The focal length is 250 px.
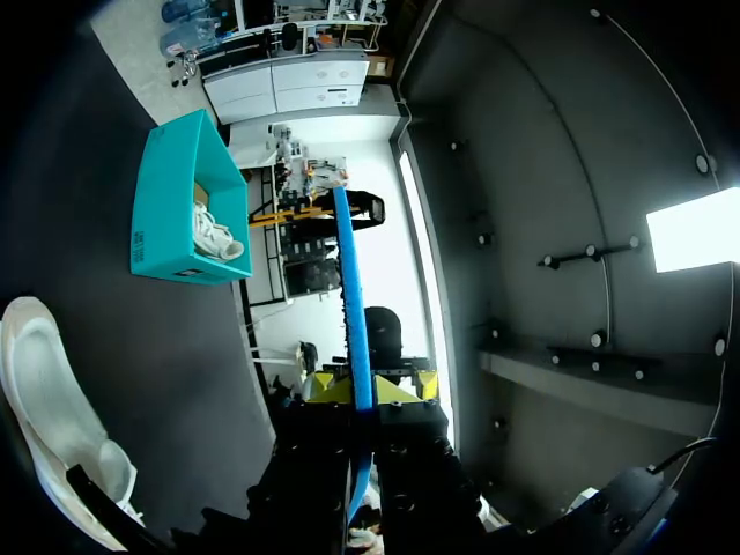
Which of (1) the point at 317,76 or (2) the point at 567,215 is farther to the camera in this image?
(1) the point at 317,76

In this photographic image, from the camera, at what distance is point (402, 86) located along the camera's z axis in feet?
9.226

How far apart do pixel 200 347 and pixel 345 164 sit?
3442 mm

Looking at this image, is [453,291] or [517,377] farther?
[453,291]

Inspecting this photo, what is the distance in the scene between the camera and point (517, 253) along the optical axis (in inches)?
96.52

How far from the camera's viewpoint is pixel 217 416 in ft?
1.501

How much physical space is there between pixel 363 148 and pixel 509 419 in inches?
183.45

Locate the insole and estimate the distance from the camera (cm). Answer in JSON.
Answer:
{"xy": [353, 313], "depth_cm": 9.2}

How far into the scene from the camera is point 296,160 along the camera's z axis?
121.40 inches

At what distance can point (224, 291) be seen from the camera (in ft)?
2.359

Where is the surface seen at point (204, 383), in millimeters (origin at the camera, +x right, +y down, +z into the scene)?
(-388, 236, 449)

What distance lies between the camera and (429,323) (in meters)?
3.343

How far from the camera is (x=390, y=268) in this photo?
3.333m

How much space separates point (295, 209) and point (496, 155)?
8.120ft

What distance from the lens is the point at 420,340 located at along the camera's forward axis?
10.957 feet

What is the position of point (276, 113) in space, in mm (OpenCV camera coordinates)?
(-1185, -2214, 2464)

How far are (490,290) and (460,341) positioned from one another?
81.3 cm

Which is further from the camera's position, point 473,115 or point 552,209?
point 473,115
